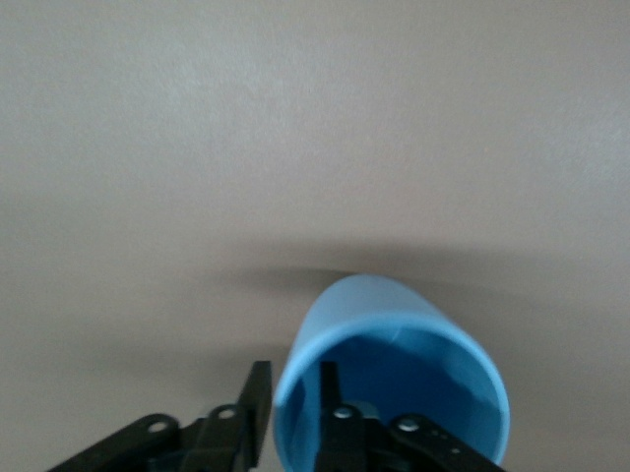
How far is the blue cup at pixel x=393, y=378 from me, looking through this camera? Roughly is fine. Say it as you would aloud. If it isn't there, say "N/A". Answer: twenty centimetres
